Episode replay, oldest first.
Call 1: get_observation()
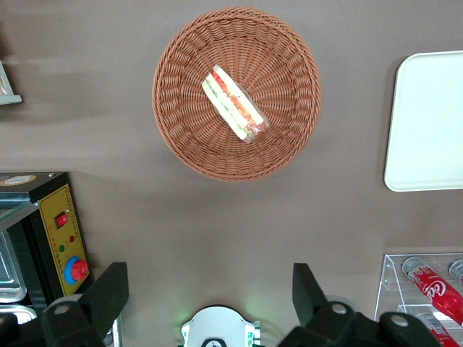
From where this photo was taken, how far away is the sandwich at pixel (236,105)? 17.6 in
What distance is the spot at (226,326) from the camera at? 25.6 in
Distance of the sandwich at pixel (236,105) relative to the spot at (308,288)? 14.4 in
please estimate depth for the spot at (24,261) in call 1 20.3 in
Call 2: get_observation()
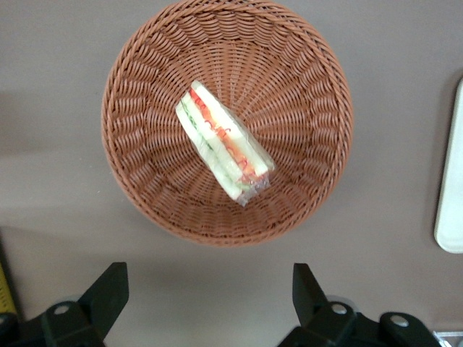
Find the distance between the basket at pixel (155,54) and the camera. 12.7 in
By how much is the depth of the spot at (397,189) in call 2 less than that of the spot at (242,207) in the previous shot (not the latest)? 8.4 in
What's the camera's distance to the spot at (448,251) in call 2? 16.4 in
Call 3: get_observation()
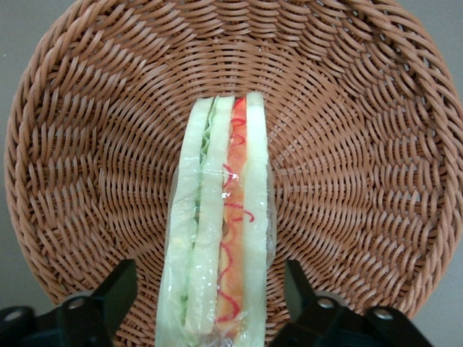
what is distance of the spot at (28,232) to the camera 7.4 in
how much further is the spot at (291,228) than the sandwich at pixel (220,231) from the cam 3.5 in
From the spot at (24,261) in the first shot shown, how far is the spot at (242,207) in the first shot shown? 16.9 in
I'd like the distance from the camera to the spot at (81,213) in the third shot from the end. 24.8 in
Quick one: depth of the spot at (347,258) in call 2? 17.1 in
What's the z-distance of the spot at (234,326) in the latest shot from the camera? 4.7 in
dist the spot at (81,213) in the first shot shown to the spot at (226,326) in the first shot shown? 16.6 in
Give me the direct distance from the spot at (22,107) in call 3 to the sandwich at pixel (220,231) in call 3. 5.8 in
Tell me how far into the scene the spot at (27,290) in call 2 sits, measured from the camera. 18.3 in
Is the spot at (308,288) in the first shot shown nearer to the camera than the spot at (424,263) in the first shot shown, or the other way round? The spot at (308,288) in the first shot shown
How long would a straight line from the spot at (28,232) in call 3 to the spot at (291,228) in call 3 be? 7.4 in
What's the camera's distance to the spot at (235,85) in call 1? 18.0 in
